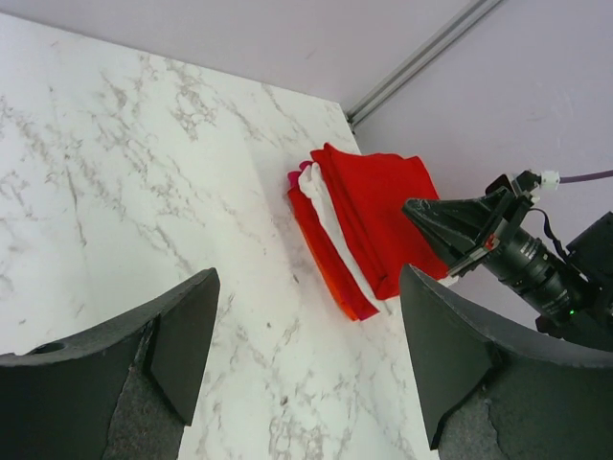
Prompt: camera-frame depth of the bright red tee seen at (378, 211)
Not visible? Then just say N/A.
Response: approx. 48.8 cm

